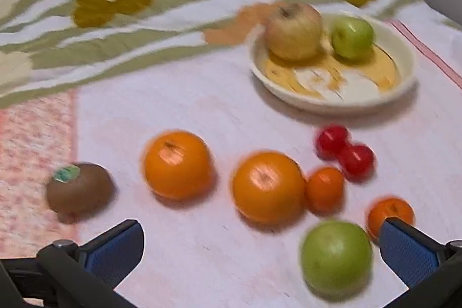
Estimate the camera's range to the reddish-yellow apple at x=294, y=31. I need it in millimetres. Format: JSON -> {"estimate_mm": 410}
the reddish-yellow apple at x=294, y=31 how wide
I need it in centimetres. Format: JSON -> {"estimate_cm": 6.4}
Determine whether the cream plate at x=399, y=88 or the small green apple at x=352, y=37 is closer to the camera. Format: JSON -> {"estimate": "cream plate"}
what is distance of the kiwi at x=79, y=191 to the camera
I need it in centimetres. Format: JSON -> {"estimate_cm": 29.6}
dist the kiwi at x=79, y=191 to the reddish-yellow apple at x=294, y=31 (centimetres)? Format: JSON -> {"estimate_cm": 27.5}
